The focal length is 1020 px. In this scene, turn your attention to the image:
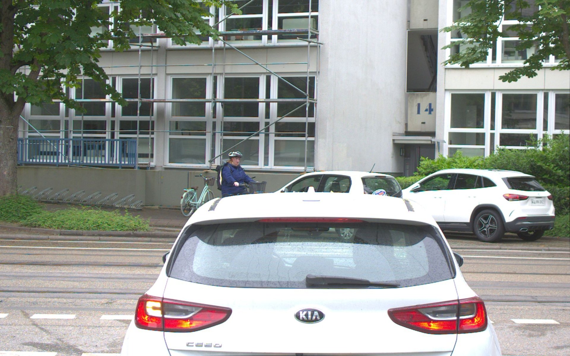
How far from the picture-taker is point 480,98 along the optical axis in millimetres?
39342

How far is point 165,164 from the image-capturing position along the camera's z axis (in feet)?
106

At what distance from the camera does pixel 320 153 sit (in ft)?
100

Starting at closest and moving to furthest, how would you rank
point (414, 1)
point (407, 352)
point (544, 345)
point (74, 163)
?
point (407, 352) < point (544, 345) < point (74, 163) < point (414, 1)

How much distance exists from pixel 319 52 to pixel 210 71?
3705 millimetres

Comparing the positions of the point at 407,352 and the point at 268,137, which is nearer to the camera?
the point at 407,352

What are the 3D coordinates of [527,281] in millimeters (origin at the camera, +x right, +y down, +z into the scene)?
(3394, 1479, 14154)

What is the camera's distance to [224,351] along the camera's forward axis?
13.9 ft

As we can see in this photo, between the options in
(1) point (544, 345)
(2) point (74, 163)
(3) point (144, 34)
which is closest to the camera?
(1) point (544, 345)

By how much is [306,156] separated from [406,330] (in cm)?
2631

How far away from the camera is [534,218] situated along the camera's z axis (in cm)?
2163

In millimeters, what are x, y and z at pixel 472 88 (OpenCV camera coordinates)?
(6617, -2972, 35468)

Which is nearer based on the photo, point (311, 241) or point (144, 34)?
point (311, 241)

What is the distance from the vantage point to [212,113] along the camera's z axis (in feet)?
114

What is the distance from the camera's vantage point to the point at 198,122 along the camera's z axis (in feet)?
111

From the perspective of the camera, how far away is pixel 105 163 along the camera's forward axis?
31354 millimetres

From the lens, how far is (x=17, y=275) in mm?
13363

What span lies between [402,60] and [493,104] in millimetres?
3499

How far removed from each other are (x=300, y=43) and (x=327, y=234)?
1038 inches

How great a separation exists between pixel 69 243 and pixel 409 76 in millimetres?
20241

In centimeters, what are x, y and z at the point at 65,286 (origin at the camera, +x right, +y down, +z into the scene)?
(-264, 135, 1233)

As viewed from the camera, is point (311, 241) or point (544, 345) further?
point (544, 345)

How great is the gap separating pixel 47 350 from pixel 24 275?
182 inches
